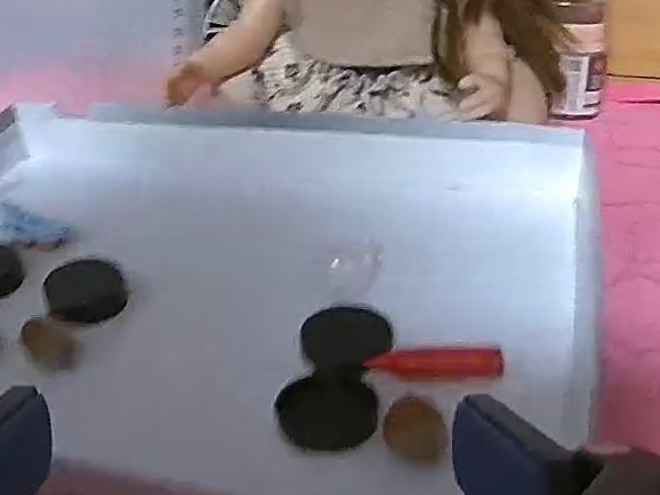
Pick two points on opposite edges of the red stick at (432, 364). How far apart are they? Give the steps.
Real size ~ 4.8 cm
Opposite edges: (365, 366), (505, 362)
Apparent size = sqrt((505 - 365)**2 + (366 - 362)**2) = 140 px
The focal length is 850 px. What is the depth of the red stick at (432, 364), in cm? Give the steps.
Distance from the camera = focal length * real size / apparent size = 850 * 4.8 / 140 = 29.1 cm
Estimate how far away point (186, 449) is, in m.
0.27
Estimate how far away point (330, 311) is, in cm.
31.5
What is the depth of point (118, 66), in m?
0.50
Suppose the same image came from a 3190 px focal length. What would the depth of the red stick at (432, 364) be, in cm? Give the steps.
Distance from the camera = focal length * real size / apparent size = 3190 * 4.8 / 140 = 109.4 cm
